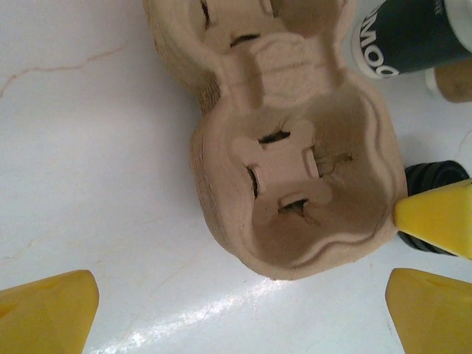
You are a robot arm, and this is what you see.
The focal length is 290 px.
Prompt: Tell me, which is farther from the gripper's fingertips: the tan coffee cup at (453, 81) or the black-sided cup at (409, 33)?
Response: The tan coffee cup

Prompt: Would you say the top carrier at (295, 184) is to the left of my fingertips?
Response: No

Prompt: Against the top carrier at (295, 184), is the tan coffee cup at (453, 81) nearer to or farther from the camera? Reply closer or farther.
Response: Farther

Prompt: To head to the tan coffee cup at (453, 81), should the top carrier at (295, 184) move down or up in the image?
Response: Up

